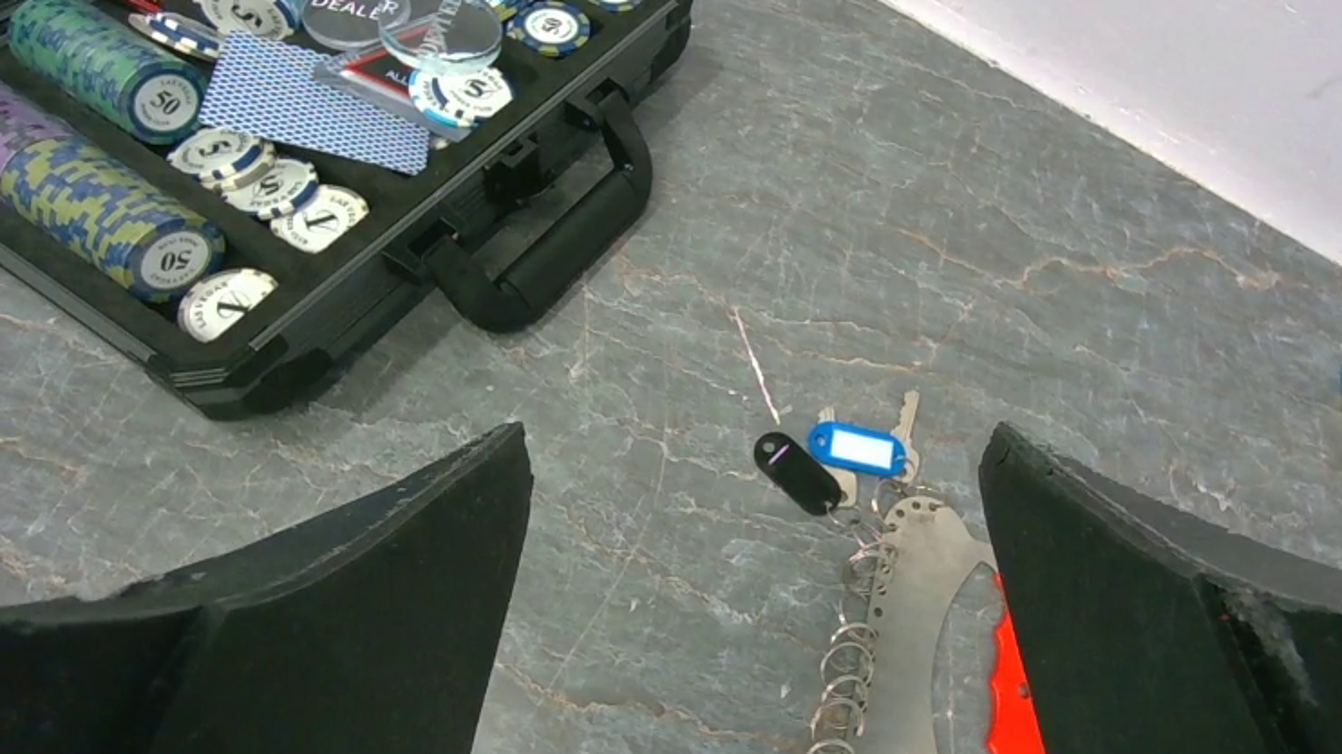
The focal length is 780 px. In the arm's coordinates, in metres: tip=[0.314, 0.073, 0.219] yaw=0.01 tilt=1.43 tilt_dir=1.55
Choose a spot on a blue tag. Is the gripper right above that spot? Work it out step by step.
Blue tag: pixel (854, 449)
Spot straight below the gripper: (657, 642)
Offset right in the image ≈ 0.089 m
Offset up in the image ≈ 0.092 m
Image right, in the arm's axes = (cos(yaw), sin(yaw)) = (cos(0.01), sin(0.01)) = (1.000, 0.010)
Image up, in the arm's axes = (-sin(yaw), cos(yaw)) = (-0.010, 1.000)
Move = offset right * image right + offset up * image up = 0.089 * (1.000, 0.010) + 0.092 * (-0.010, 1.000) = (0.088, 0.093) m
Target = tip + move = (0.314, 0.073) + (0.088, 0.093) = (0.402, 0.166) m
Distance to move = sqrt(0.088^2 + 0.093^2) = 0.128 m
Lined up (within 0.02 m)? 0.128 >= 0.02, so no
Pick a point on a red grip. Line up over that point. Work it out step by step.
Red grip: pixel (1010, 709)
Spot straight below the gripper: (657, 642)
Offset right in the image ≈ 0.154 m
Offset up in the image ≈ -0.023 m
Image right, in the arm's axes = (cos(yaw), sin(yaw)) = (cos(0.01), sin(0.01)) = (1.000, 0.010)
Image up, in the arm's axes = (-sin(yaw), cos(yaw)) = (-0.010, 1.000)
Move = offset right * image right + offset up * image up = 0.154 * (1.000, 0.010) + (-0.023) * (-0.010, 1.000) = (0.154, -0.021) m
Target = tip + move = (0.314, 0.073) + (0.154, -0.021) = (0.468, 0.052) m
Distance to move = sqrt(0.154^2 + (-0.021)^2) = 0.155 m
Lined up before the move (within 0.02 m)? 0.155 >= 0.02, so no
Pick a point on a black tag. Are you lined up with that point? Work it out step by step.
Black tag: pixel (798, 472)
Spot straight below the gripper: (657, 642)
Offset right in the image ≈ 0.061 m
Offset up in the image ≈ 0.078 m
Image right, in the arm's axes = (cos(yaw), sin(yaw)) = (cos(0.01), sin(0.01)) = (1.000, 0.010)
Image up, in the arm's axes = (-sin(yaw), cos(yaw)) = (-0.010, 1.000)
Move = offset right * image right + offset up * image up = 0.061 * (1.000, 0.010) + 0.078 * (-0.010, 1.000) = (0.060, 0.079) m
Target = tip + move = (0.314, 0.073) + (0.060, 0.079) = (0.374, 0.152) m
Distance to move = sqrt(0.060^2 + 0.079^2) = 0.099 m
Lined up (within 0.02 m)? 0.099 >= 0.02, so no
